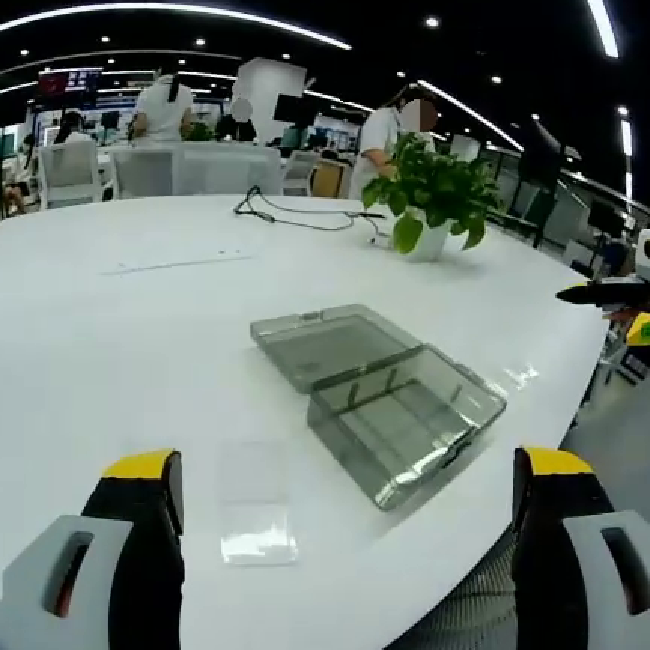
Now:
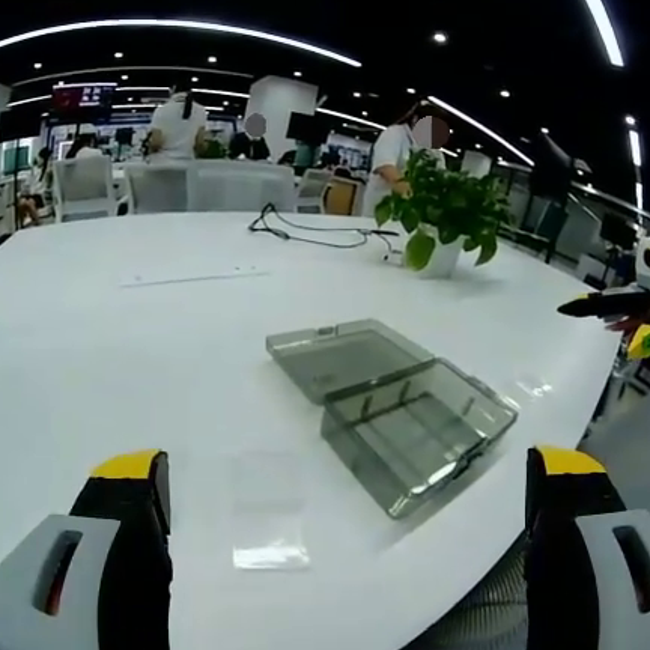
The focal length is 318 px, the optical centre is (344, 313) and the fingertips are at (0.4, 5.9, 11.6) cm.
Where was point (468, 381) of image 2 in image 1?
[456, 368]
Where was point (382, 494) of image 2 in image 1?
[370, 484]
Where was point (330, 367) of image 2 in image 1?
[316, 354]
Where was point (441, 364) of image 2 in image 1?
[429, 351]
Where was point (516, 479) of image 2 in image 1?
[504, 468]
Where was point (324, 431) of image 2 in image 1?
[310, 419]
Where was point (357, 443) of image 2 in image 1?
[343, 431]
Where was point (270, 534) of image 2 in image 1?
[259, 526]
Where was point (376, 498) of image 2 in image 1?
[364, 488]
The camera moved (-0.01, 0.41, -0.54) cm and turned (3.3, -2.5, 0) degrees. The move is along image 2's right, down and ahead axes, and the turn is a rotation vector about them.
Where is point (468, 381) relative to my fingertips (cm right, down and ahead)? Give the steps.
Same point in image 1: (456, 368)
Lens distortion: small
Corrected for the turn = (456, 368) rotated by (-3.3, 2.5, 0) degrees = (473, 388)
Disparity in y = 388 - 381 = 7 px, too small to triangulate
Depth by eye ≈ 31.8 cm
Right of the camera ≈ 13.3 cm
Down from the camera ≈ 7.3 cm
From the fingertips = (right, down, depth) - fingertips = (13.3, 7.3, 31.8) - (0.4, 5.9, 11.6) = (12.9, 1.4, 20.2) cm
Would closing now pinch that exact spot? no
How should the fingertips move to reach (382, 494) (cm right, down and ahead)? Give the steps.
Same point in image 1: (370, 484)
Lens distortion: too large to triangulate
Depth by eye ≈ 20.9 cm
Right of the camera ≈ 2.8 cm
Down from the camera ≈ 13.5 cm
From the fingertips = (right, down, depth) - fingertips = (2.8, 13.5, 20.9) - (0.4, 5.9, 11.6) = (2.4, 7.6, 9.3) cm
Would closing now pinch that exact spot? no
